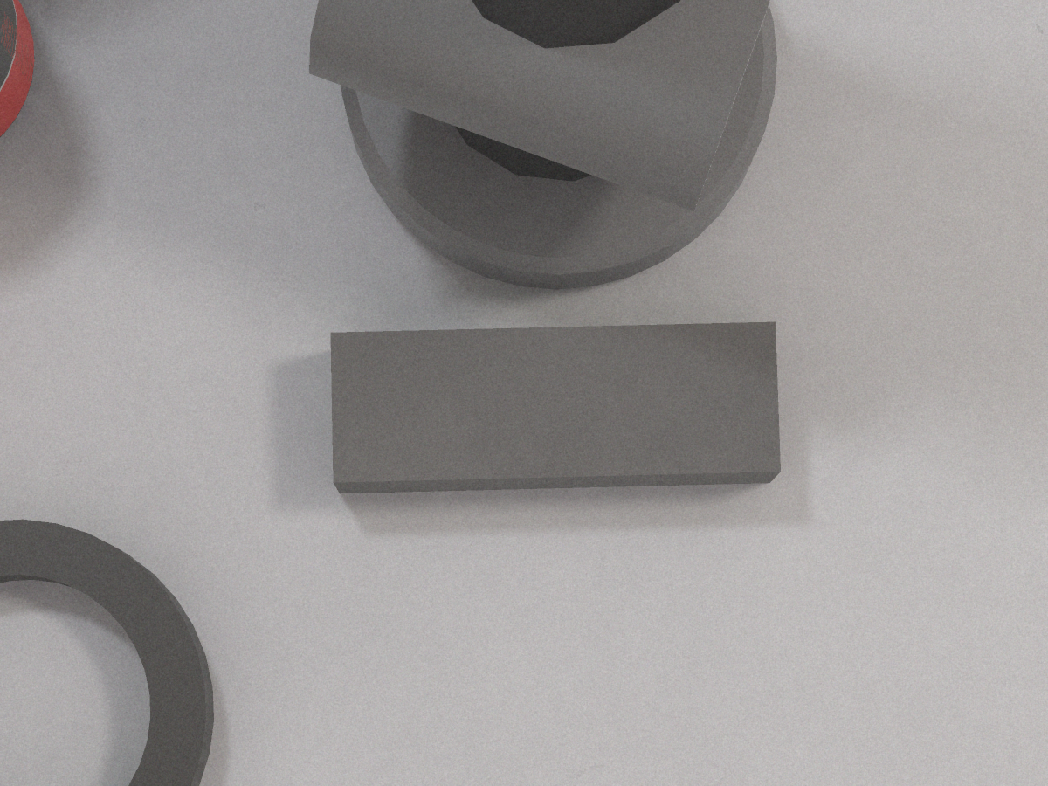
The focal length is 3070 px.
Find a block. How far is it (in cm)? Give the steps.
Pixel: (555, 407)
Endpoints: (332, 413), (777, 402)
Size in the image = sqrt((777 - 332)**2 + (413 - 402)**2) = 445 px
Actual size ~ 12.3 cm
Depth = focal length * actual size / size in the image = 3070 * 12.3 / 445 = 84.9 cm
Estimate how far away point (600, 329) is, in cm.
85.2
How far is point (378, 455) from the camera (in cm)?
84.7
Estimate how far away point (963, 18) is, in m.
0.90
